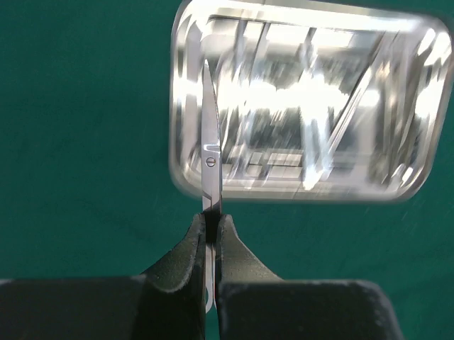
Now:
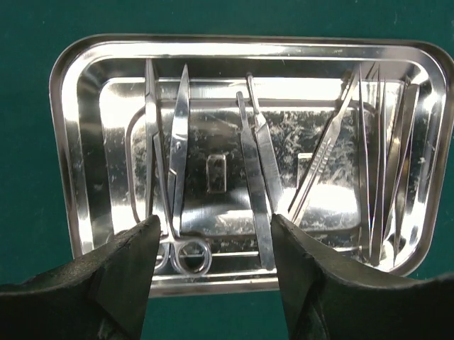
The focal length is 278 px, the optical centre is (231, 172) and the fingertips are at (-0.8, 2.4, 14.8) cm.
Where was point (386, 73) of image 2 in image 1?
[408, 36]
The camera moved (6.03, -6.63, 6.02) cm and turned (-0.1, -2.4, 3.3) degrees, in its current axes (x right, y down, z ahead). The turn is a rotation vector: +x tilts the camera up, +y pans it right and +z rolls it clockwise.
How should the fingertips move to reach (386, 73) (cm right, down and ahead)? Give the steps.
Match in image 1: (408, 36)
Lens distortion: small
Corrected for the turn = (408, 36) rotated by (0.1, 2.4, -3.3) degrees = (417, 21)
Parallax in y = 21 − 73 = -52 px
Pixels from centre = 21 − 172 = -151 px
Depth = (focal length × move down − pixels from centre × move ahead) / parallax = (278 × (-6.63) − (-151) × 6.02) / (-52) = (-1843.14 − (-909.02)) / (-52) = -934.12 / (-52) = 18.0 cm
Right of the camera ≈ 10.2 cm
Down from the camera ≈ -6.5 cm
Offset = (right, down, depth) − fingertips = (10.2, -6.5, 18.0) − (-0.8, 2.4, 14.8) = (11.0, -8.9, 3.2) cm
Between the fingers? no
